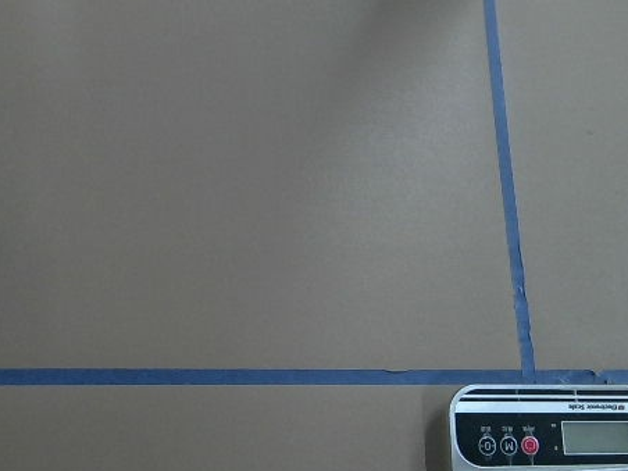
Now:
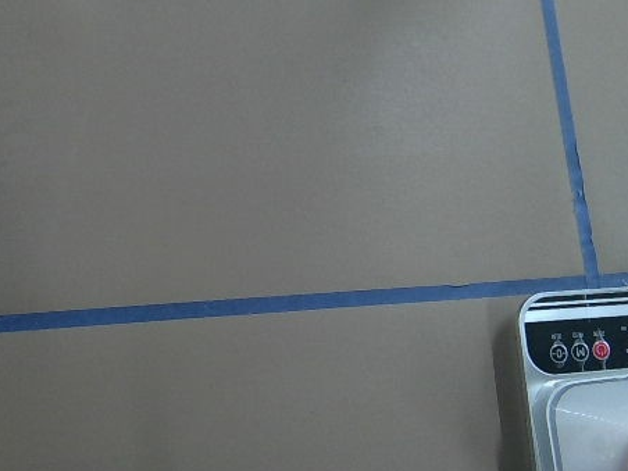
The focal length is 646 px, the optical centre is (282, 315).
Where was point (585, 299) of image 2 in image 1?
[517, 394]
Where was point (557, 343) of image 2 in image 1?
[486, 436]
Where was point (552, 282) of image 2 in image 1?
[487, 374]
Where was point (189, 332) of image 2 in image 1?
[126, 399]
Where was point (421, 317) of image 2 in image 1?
[356, 400]
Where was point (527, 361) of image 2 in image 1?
[455, 451]
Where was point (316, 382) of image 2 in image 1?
[246, 457]
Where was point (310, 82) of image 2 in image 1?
[267, 168]
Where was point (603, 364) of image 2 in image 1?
[531, 460]
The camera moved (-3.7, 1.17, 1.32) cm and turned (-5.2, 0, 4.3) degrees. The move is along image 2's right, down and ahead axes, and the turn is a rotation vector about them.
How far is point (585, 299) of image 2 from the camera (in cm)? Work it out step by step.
In image 1: (517, 394)
Lens distortion: small
Corrected for the turn = (517, 394) rotated by (5.2, 0, -4.3) degrees = (519, 317)
Parallax in x = 519 − 585 = -66 px
Pixels from centre = 519 − 282 = 237 px
Depth = (focal length × move right − pixels from centre × move ahead) ÷ parallax = (646 × (-3.7) − 237 × 1.32) ÷ (-66) = (-2390.2 − 312.84) ÷ (-66) = -2703.04 ÷ (-66) = 41.0 cm
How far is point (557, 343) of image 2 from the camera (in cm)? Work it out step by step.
In image 1: (486, 436)
Lens distortion: small
Corrected for the turn = (486, 436) rotated by (5.2, 0, -4.3) degrees = (490, 361)
Parallax in x = 490 − 557 = -67 px
Pixels from centre = 490 − 282 = 208 px
Depth = (focal length × move right − pixels from centre × move ahead) ÷ parallax = (646 × (-3.7) − 208 × 1.32) ÷ (-67) = (-2390.2 − 274.56) ÷ (-67) = -2664.76 ÷ (-67) = 39.8 cm
